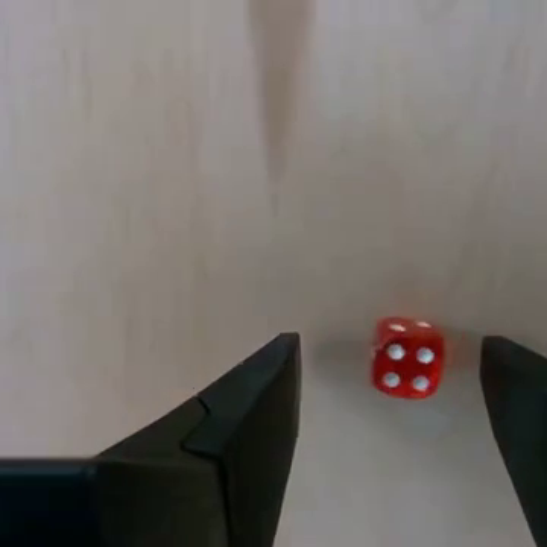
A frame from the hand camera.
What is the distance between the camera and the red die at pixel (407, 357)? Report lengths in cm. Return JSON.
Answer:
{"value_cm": 10.2}
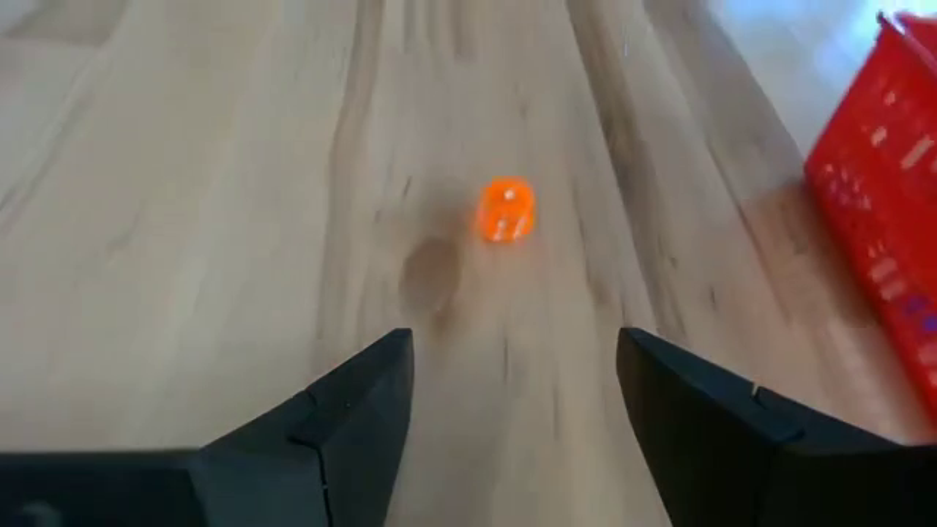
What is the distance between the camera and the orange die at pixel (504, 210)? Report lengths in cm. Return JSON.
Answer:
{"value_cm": 13.5}
